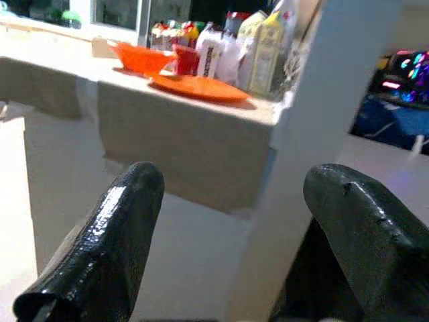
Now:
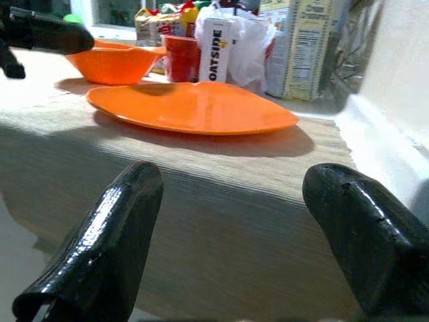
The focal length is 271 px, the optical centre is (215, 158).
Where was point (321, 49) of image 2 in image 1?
[272, 64]
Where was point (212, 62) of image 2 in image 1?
[205, 66]
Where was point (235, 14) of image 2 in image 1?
[222, 38]
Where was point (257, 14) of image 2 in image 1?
[235, 38]
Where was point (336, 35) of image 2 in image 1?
[284, 57]
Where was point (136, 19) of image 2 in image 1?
[152, 29]
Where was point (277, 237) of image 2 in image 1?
[236, 134]
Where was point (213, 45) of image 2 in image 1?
[207, 55]
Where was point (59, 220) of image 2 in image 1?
[132, 134]
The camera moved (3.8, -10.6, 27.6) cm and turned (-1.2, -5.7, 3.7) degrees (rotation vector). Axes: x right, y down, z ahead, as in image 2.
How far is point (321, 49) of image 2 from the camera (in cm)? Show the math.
Same point in image 1: (272, 64)
Lens distortion: small
Without the rotation = (272, 64) rotated by (1.2, 5.7, -3.7) degrees = (295, 51)
Disparity in x = 295 - 321 = -26 px
Pixels from centre = 295 - 215 = 80 px
Depth = (focal length * move right - pixels from centre * move ahead) / disparity = (271 * 3.8 - 80 * 27.6) / (-26) = (1029.8 - 2208) / (-26) = -1178.2 / (-26) = 45.3 cm
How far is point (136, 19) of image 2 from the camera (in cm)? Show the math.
Same point in image 1: (152, 29)
Lens distortion: small
Without the rotation = (152, 29) rotated by (1.2, 5.7, -3.7) degrees = (171, 28)
Disparity in x = 171 - 136 = 35 px
Pixels from centre = 171 - 215 = -44 px
Depth = (focal length * move right - pixels from centre * move ahead) / disparity = (271 * 3.8 - (-44) * 27.6) / 35 = (1029.8 - (-1214.4)) / 35 = 2244.2 / 35 = 64.1 cm
